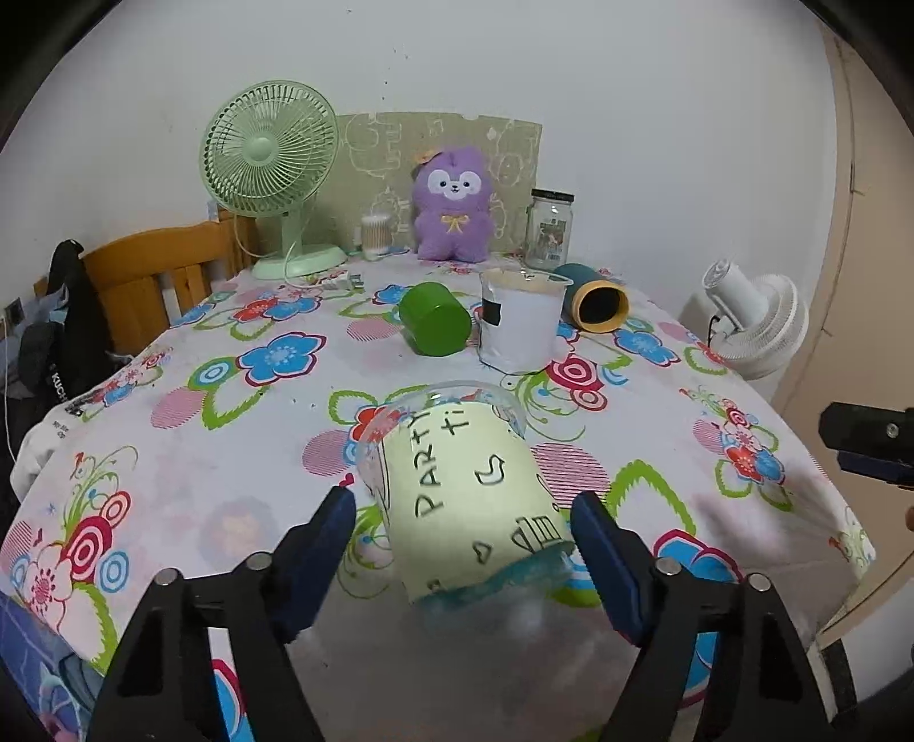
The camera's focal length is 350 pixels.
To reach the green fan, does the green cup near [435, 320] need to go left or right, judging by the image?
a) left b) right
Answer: a
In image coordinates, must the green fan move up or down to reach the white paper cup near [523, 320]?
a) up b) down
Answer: b
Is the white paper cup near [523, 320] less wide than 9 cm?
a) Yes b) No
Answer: a
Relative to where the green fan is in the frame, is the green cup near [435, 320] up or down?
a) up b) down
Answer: b
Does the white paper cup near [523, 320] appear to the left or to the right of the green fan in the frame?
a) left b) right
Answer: b
